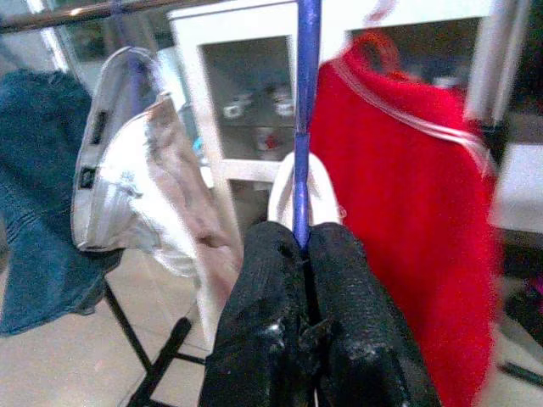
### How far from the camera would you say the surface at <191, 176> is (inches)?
I'd estimate 17.3 inches.

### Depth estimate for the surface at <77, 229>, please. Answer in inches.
The surface at <77, 229> sits about 17.6 inches away.

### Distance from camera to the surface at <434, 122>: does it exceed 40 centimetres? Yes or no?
no

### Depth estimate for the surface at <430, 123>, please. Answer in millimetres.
Estimated at 266 millimetres.

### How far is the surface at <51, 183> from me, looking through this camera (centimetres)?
I'd estimate 49.2 centimetres.

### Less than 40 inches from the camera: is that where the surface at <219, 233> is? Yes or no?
yes

